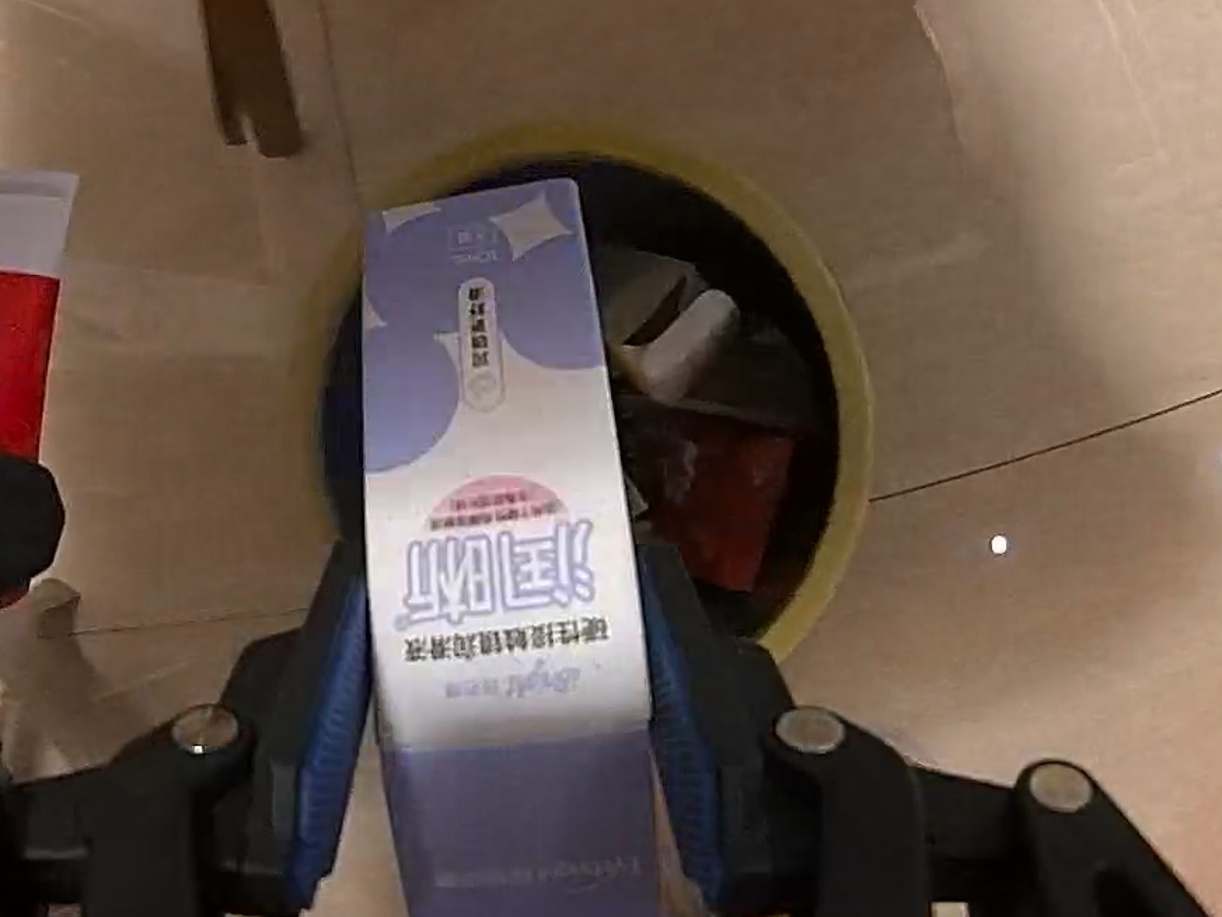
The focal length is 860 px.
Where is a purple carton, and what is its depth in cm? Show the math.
Location: (503, 595)
Endpoints: (369, 589), (635, 569)
Apparent span = √((635 − 369)² + (589 − 569)²) = 267 px
True span ≈ 3.3 cm
Depth = focal length × true span ÷ apparent span = 860 × 3.3 ÷ 267 = 10.6 cm
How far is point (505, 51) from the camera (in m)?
0.594
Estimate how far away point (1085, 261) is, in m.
0.443
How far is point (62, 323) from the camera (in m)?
0.774
